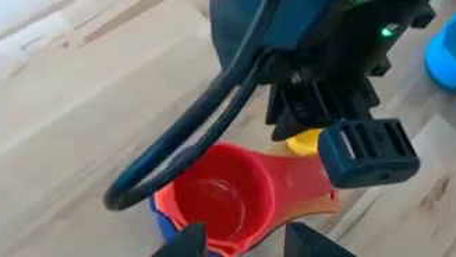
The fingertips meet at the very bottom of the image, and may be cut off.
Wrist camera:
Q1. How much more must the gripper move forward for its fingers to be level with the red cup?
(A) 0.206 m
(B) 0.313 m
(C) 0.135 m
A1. (A)

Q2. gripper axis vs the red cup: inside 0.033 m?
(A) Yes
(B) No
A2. (B)

